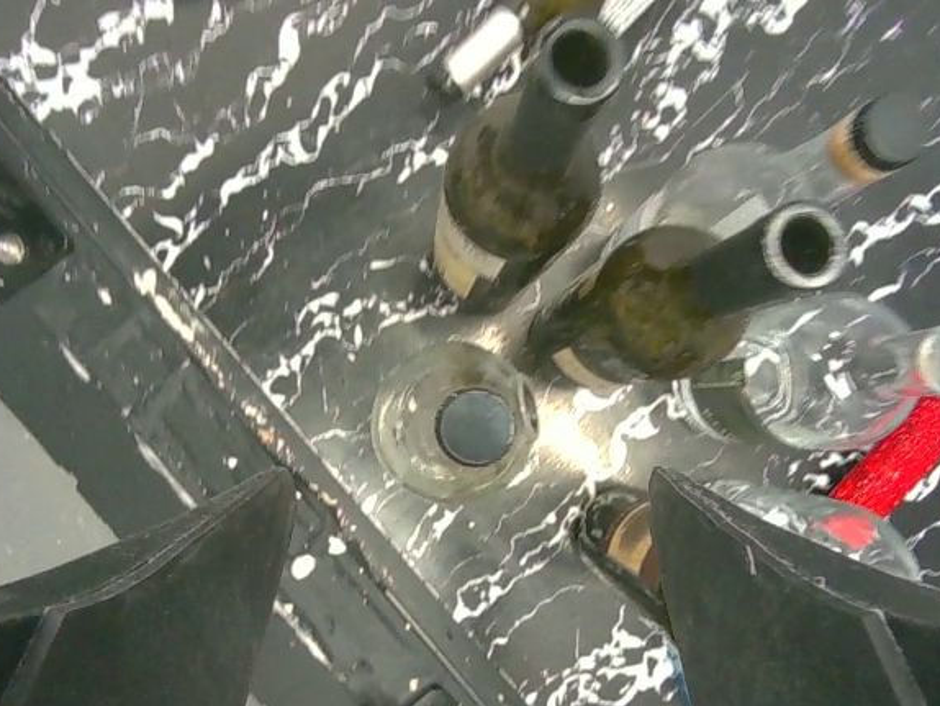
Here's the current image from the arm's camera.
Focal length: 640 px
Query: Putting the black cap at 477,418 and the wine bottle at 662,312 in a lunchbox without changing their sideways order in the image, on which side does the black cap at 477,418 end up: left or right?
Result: left
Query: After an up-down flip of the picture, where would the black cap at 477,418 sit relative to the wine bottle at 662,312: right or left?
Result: left
